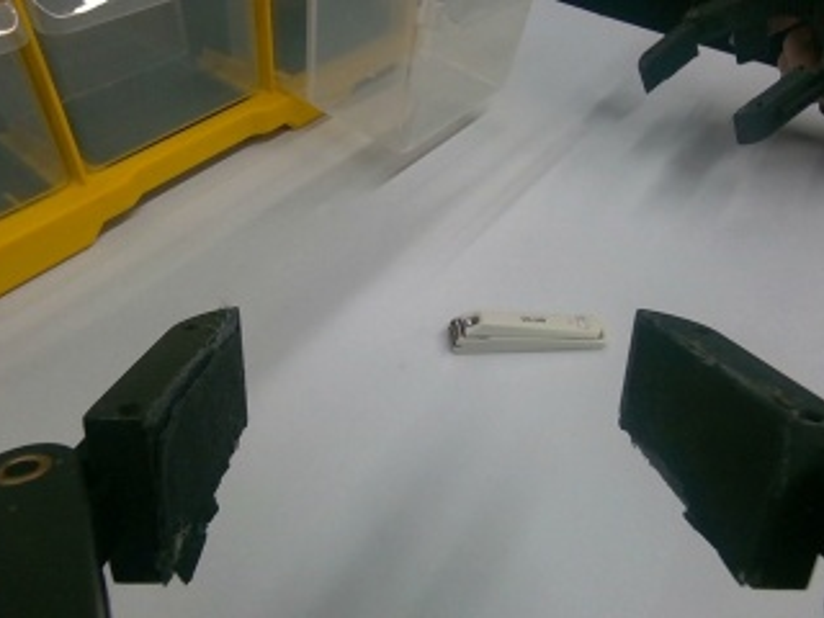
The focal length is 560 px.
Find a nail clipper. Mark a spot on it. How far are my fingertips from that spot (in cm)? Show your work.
Where the fingertips would meet: pixel (434, 346), depth ≈ 11.4 cm
Nail clipper: pixel (526, 330), depth ≈ 24.3 cm
Ahead = object depth - fingertip depth = 24.3 - 11.4 = 12.9 cm
Right of the fingertips ≈ 5.1 cm
Down from the fingertips ≈ 0.2 cm
Distance = √(ahead² + right² + down²) = √(12.9² + 5.1² + 0.2²) = 13.9 cm
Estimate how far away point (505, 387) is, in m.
0.237
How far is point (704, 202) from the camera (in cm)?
33.6
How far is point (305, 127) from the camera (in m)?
0.350
